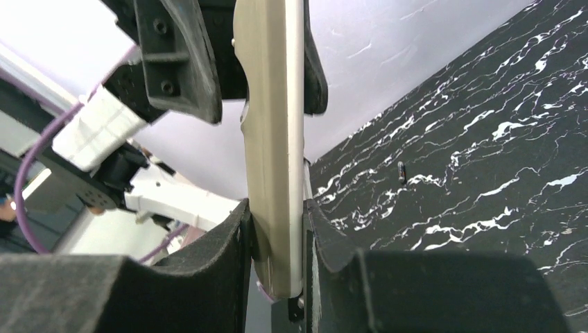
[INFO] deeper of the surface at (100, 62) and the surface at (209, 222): the surface at (100, 62)
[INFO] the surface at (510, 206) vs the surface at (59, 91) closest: the surface at (510, 206)
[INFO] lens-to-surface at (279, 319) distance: 21 inches
